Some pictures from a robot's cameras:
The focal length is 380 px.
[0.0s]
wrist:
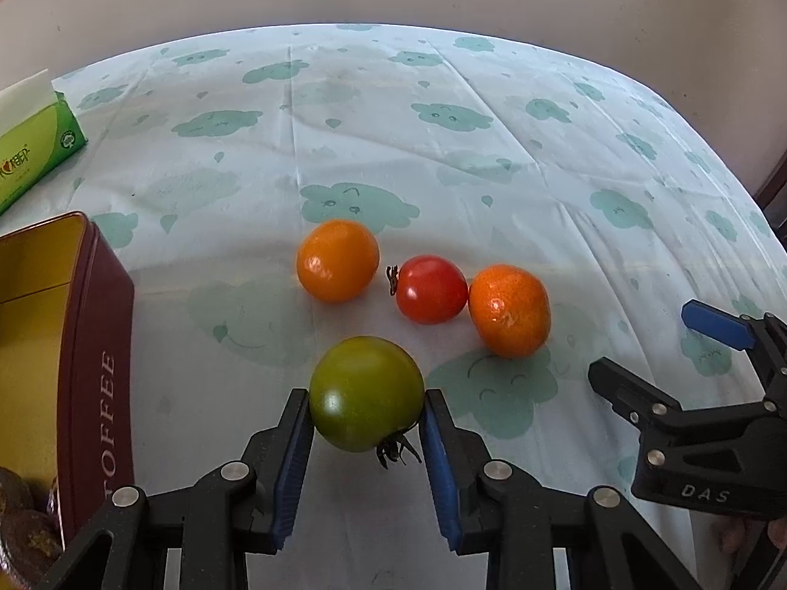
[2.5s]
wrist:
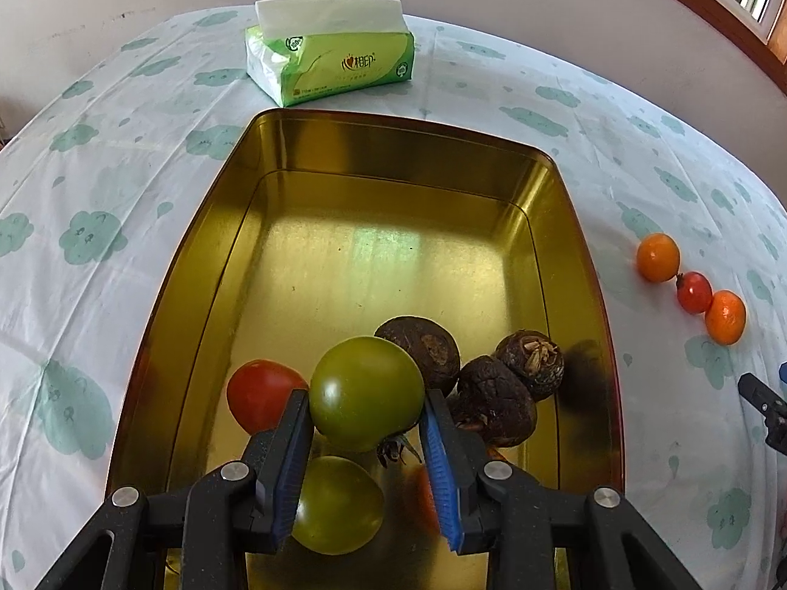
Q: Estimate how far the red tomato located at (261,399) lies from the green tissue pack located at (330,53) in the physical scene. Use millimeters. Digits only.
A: 266
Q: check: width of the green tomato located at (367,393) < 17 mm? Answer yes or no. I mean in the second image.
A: no
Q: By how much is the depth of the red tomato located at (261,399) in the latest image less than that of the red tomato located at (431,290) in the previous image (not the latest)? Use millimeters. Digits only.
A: 21
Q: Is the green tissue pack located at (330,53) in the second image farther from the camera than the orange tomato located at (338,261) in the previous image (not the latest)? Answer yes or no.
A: yes
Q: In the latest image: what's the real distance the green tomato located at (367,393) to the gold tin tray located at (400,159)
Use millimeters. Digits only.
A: 160
